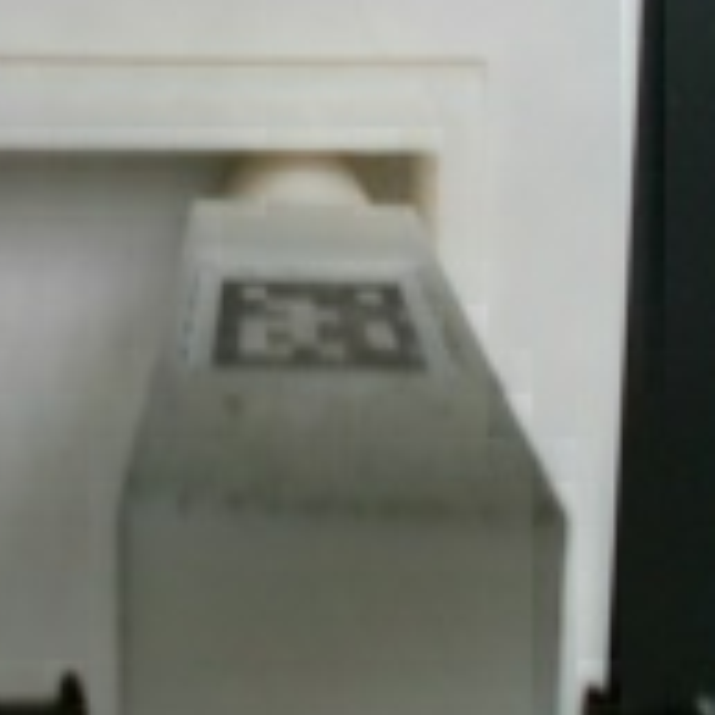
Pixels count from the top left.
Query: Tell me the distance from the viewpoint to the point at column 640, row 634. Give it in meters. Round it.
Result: 0.17
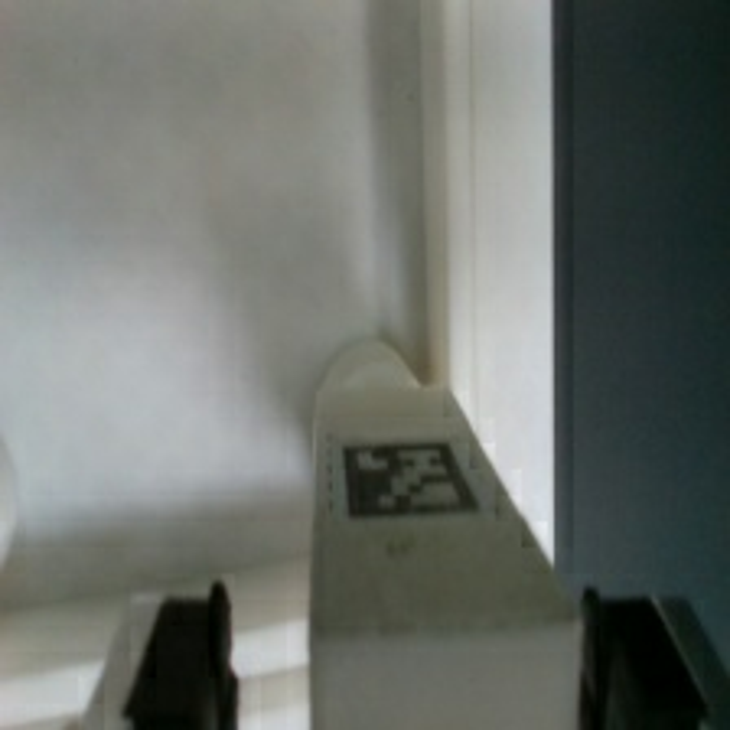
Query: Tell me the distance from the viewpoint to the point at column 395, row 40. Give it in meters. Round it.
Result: 0.15
